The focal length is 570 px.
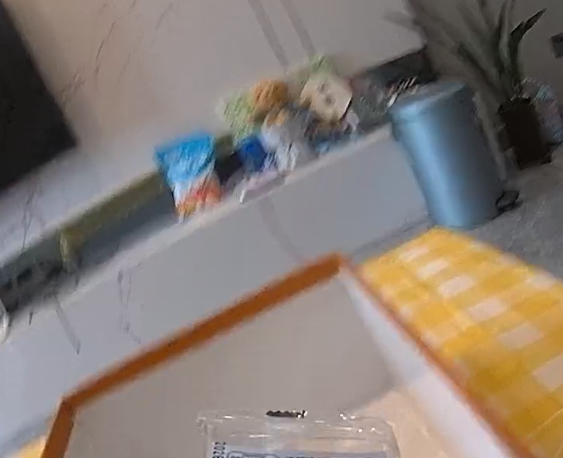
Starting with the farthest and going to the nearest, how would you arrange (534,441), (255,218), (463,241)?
(255,218) > (463,241) > (534,441)

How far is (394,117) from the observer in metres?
1.591

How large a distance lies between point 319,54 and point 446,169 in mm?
607

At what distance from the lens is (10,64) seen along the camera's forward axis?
161.9cm

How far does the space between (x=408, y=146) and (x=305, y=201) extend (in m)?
0.336

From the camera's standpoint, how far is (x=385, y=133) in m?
1.704

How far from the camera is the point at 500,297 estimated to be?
450 mm

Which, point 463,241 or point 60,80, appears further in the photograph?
point 60,80

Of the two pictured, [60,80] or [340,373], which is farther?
[60,80]

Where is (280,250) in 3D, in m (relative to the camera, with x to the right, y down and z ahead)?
(-0.002, 0.063, 1.713)

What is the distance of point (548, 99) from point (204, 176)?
1.180 metres

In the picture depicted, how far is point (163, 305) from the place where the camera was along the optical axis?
169.0 centimetres

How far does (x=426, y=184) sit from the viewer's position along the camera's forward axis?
5.285ft

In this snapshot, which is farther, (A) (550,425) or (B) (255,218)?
(B) (255,218)

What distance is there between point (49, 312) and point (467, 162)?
49.86 inches

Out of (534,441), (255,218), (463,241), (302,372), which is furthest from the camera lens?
(255,218)

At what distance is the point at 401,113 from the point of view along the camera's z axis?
1.559 metres

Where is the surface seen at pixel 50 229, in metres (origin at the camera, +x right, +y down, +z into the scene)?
(-0.759, -0.024, 1.836)

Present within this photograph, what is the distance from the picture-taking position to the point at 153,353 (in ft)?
1.196

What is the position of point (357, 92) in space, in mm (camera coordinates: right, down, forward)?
(239, -446, 1854)

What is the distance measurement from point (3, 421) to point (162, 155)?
0.995 metres

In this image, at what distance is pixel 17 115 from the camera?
1.659m

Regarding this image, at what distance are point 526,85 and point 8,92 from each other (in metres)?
1.667
